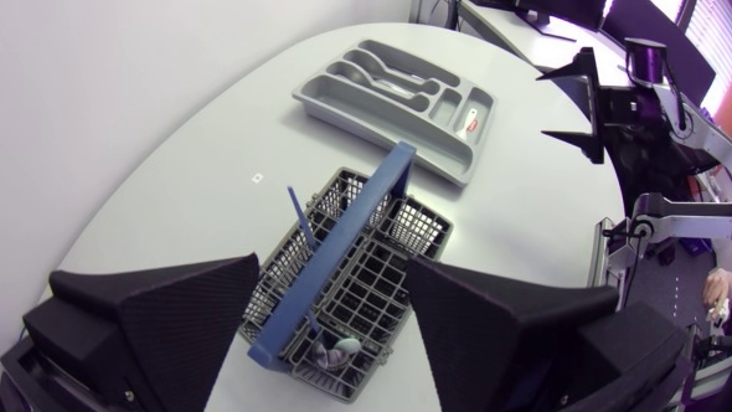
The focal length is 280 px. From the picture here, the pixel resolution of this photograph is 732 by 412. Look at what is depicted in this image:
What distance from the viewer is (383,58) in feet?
2.058

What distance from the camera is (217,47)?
0.496 m

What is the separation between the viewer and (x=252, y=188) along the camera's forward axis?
446 mm

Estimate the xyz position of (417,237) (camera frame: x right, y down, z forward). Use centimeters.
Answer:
(5.7, 3.5, 30.8)

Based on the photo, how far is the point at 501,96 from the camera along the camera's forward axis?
621 mm

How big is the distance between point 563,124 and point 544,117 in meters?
0.070

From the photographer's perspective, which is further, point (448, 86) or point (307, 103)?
point (448, 86)

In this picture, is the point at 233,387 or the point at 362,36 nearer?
the point at 233,387

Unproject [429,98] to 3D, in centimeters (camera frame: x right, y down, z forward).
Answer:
(12.8, -20.8, 51.3)

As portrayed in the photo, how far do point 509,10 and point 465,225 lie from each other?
1.286m

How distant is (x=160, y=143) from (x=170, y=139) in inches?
1.54

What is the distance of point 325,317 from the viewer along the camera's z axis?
9.74 inches

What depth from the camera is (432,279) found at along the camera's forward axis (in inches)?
3.24

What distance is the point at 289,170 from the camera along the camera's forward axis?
468 millimetres

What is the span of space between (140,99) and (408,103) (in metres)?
0.554

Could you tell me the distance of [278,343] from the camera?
0.151 metres

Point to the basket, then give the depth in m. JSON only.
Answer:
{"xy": [348, 279], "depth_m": 0.266}

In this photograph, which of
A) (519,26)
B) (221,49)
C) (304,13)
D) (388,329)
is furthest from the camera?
(519,26)
